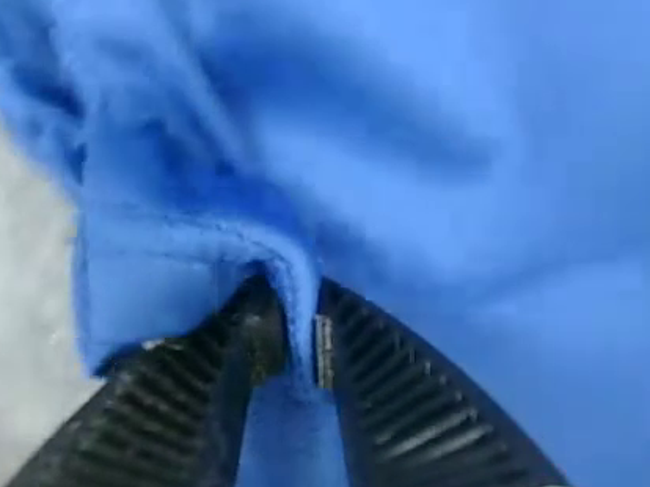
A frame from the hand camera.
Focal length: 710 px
[INFO] depth reading for the spot at pixel 401,283: 0.134 meters
[INFO] the spot at pixel 644,259 range from camera: 0.129 meters
[INFO] less depth (the spot at pixel 446,479 vs the spot at pixel 624,313): the spot at pixel 446,479
[INFO] Distance (the spot at pixel 401,283, the spot at pixel 589,307): 0.035 meters
[INFO] the spot at pixel 380,365 vs the spot at pixel 589,307 closest: the spot at pixel 380,365
[INFO] the spot at pixel 609,156 z distance from camera: 0.121 meters
[INFO] true distance the spot at pixel 644,259 to the spot at pixel 446,479: 0.065 meters
